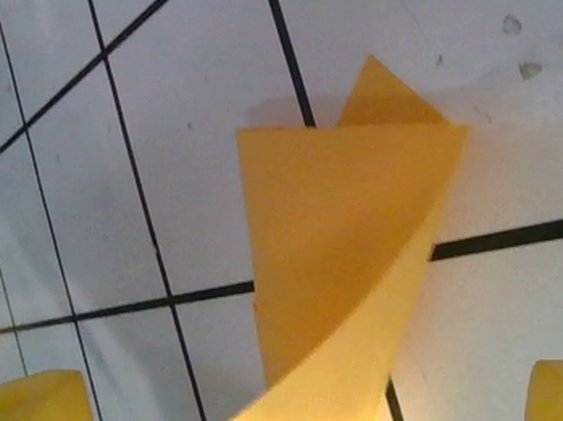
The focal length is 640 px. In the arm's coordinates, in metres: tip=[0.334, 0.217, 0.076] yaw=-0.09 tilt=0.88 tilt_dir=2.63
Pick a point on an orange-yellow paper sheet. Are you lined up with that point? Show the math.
Orange-yellow paper sheet: at (346, 199)
Going straight down, the gripper lands at: (521, 295)
Error right in the picture ≈ -0.049 m
Error up in the picture ≈ 0.015 m
Picture right, in the arm's axes = (cos(yaw), sin(yaw)) = (cos(-0.09), sin(-0.09)) = (0.996, -0.090)
Picture up, in the arm's axes = (-sin(yaw), cos(yaw)) = (0.090, 0.996)
Move = error right × picture right + error up × picture up = -0.049 × (0.996, -0.090) + 0.015 × (0.090, 0.996) = (-0.047, 0.019) m
New position = tip + move = (0.334, 0.217) + (-0.047, 0.019) = (0.287, 0.236) m
Length of the move = √((-0.047)² + 0.019²) = 0.051 m
Lined up (within 0.02 m)? 0.051 ≥ 0.02, so no
